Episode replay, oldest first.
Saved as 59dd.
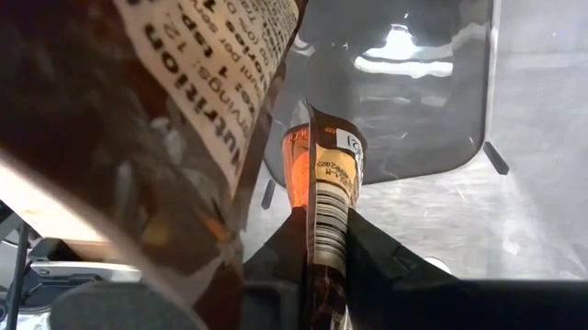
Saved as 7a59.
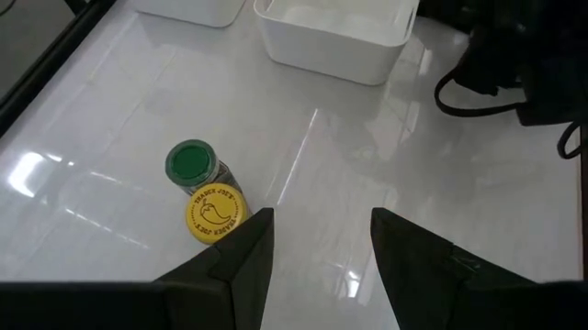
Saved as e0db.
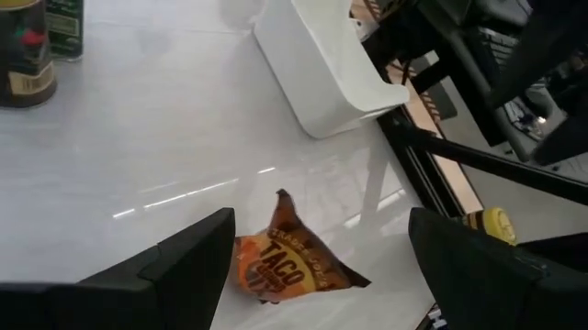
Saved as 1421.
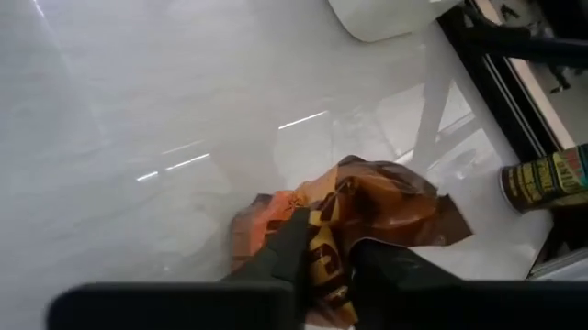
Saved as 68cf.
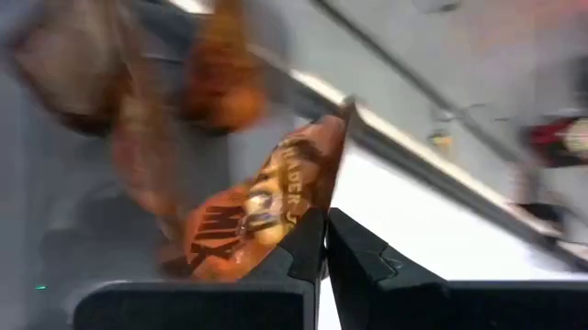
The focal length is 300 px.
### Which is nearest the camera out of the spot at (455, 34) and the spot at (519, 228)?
The spot at (519, 228)

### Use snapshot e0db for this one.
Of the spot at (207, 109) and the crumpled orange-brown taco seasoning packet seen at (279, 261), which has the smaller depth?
The crumpled orange-brown taco seasoning packet seen at (279, 261)

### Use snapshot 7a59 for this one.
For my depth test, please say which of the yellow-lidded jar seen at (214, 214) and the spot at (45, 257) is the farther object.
The spot at (45, 257)

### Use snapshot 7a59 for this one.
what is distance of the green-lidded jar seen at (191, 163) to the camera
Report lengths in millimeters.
255 mm

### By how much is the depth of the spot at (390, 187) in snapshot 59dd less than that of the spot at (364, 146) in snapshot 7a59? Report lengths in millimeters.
187 mm

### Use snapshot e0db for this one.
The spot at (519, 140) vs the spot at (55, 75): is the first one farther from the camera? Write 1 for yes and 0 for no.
1

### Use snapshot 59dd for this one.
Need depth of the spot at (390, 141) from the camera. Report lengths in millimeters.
167 mm

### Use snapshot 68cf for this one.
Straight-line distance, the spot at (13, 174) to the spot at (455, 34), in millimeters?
2436 mm

